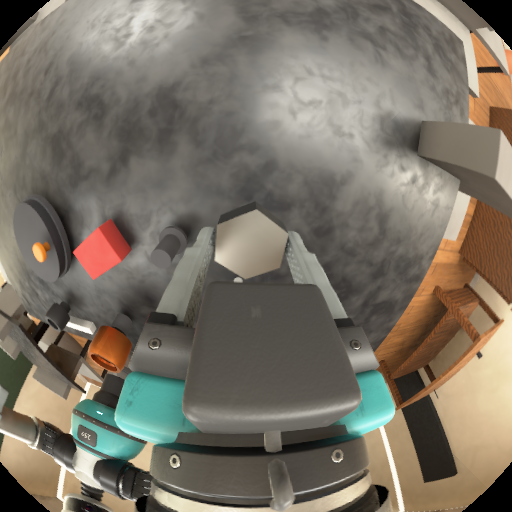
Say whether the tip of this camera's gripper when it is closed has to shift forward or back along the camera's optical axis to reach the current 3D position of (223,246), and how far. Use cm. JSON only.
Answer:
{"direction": "back", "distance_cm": 2.1}

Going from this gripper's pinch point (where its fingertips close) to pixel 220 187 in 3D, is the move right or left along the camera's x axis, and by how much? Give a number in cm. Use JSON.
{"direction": "left", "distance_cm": 3.8}

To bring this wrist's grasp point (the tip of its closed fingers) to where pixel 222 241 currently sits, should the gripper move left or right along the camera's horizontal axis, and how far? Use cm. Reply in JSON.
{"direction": "left", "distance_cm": 1.9}

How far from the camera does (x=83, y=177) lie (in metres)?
0.198

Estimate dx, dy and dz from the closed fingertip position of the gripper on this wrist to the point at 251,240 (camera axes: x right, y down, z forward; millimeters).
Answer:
(2, 4, -23)

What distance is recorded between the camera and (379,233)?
0.269 metres

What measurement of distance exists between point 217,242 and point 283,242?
0.161ft

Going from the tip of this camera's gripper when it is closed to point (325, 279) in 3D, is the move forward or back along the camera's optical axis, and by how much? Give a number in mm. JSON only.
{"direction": "back", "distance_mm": 60}

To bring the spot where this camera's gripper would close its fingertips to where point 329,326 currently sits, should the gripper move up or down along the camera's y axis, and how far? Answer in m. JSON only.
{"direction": "down", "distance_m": 0.031}

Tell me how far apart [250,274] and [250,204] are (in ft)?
0.184

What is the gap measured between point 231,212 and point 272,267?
0.054m

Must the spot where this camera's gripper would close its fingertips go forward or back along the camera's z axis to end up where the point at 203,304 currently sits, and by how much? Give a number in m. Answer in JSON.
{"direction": "back", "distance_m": 0.124}

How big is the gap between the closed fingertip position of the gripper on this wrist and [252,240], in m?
0.023

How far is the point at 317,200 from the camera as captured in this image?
241 mm

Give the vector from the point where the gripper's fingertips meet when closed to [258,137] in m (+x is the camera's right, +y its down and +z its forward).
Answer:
(0.008, -0.120, 0.031)

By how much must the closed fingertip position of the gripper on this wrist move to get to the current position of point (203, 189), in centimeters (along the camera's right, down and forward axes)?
(-5.9, -6.6, 6.0)

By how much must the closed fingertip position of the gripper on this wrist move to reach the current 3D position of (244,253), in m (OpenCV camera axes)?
(-0.003, 0.014, -0.018)

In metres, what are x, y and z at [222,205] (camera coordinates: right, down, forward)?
(-0.042, -0.063, 0.240)

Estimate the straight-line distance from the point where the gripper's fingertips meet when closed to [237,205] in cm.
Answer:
8.9

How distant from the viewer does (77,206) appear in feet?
0.718
